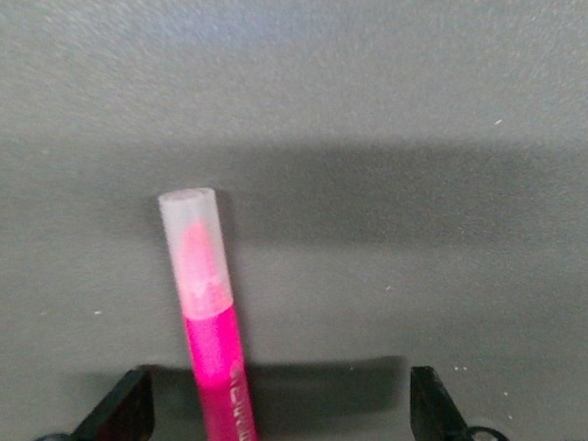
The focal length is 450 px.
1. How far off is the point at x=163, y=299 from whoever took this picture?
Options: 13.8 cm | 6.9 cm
13.8 cm
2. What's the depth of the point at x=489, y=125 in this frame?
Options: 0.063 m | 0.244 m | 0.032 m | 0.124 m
0.124 m
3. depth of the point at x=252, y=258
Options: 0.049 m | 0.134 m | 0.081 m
0.134 m
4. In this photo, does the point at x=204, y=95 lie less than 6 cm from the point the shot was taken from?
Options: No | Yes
No
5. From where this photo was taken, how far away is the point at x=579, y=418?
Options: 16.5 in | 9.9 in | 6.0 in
6.0 in
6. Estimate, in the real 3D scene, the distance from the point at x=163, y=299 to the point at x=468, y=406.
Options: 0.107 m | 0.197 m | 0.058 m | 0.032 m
0.107 m
